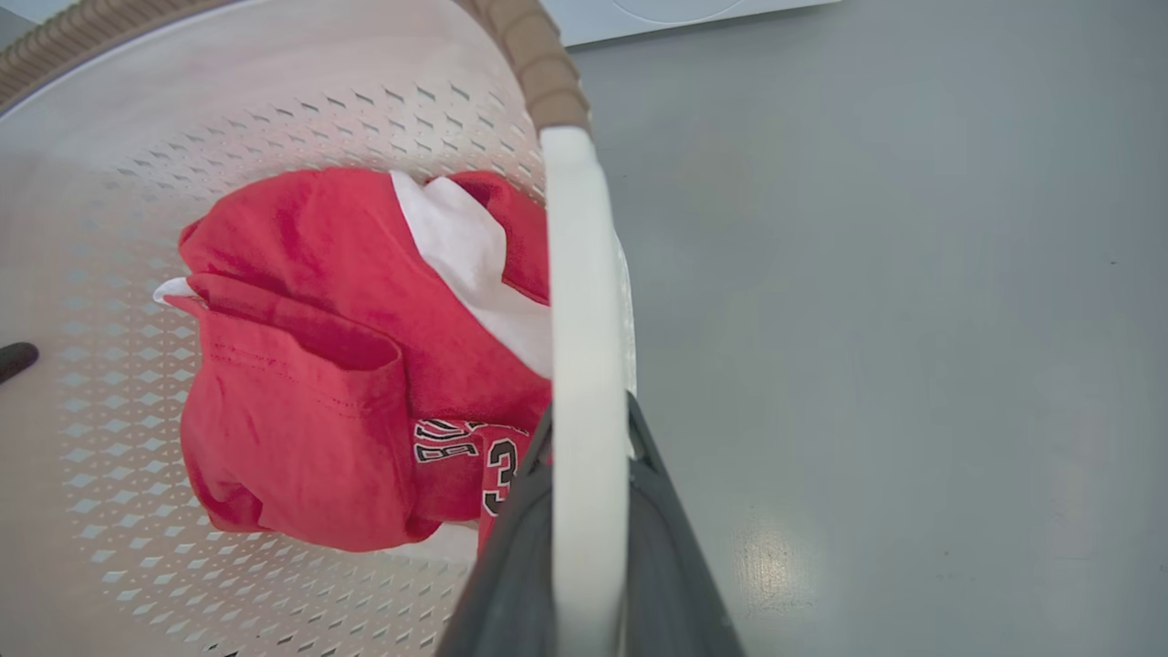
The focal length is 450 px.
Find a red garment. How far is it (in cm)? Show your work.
Location: (367, 404)
Edges: (349, 170), (371, 549)
Apparent span = √((371 − 349)² + (549 − 170)²) = 380 px
Physical span ≈ 14.5 cm
Depth = focal length × physical span / apparent span = 450 × 14.5 / 380 = 17.2 cm
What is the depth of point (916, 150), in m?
0.206
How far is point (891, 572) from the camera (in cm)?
20.0
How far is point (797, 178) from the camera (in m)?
0.219
